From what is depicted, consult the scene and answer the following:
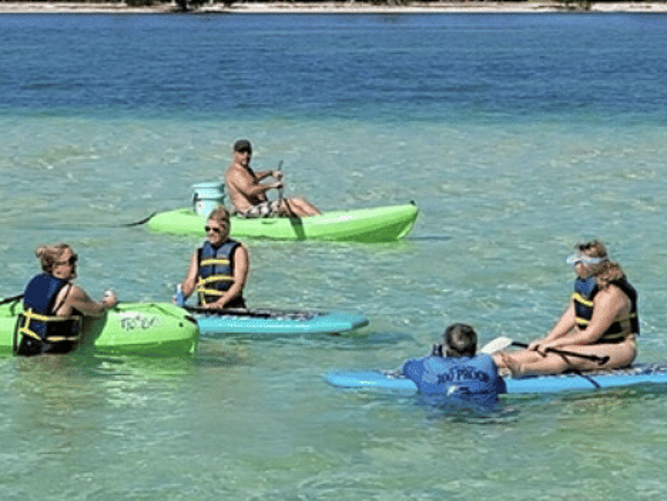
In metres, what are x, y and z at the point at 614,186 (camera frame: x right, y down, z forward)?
(4.98, -1.14, 27.79)

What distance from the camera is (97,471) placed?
11660 millimetres

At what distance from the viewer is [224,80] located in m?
64.8

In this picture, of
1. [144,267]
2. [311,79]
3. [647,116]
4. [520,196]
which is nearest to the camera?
[144,267]

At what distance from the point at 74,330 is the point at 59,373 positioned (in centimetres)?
41

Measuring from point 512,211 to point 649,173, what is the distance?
19.7 feet

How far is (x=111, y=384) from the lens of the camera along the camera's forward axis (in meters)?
13.8

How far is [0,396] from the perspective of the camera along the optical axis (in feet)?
44.4

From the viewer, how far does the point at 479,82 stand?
202ft

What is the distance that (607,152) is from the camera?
34.1m

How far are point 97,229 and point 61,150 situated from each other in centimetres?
1237

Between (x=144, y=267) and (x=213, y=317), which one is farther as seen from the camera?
(x=144, y=267)

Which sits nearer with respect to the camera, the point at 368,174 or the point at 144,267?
the point at 144,267

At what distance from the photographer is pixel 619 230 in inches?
890

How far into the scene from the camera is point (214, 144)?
122 ft

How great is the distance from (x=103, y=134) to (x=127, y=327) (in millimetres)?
25691

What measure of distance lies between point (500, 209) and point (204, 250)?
35.0 feet

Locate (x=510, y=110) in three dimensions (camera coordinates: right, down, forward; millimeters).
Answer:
(5258, -4142, 46632)

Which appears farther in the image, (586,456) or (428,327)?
(428,327)

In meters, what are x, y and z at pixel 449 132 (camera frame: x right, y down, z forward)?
(2.90, -2.96, 39.37)

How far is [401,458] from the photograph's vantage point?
38.5ft

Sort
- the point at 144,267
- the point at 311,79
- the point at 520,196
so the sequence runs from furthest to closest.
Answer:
the point at 311,79 → the point at 520,196 → the point at 144,267

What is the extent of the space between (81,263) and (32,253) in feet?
3.69
